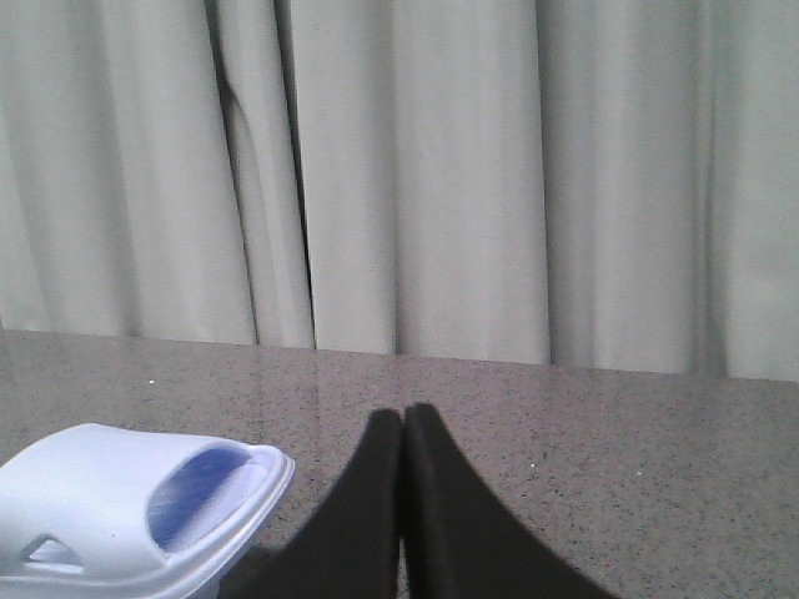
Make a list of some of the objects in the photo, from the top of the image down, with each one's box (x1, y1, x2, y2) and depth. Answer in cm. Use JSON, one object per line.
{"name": "gray curtain", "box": [0, 0, 799, 379], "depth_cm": 58.7}
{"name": "white plastic scoop", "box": [0, 424, 295, 599], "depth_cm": 25.0}

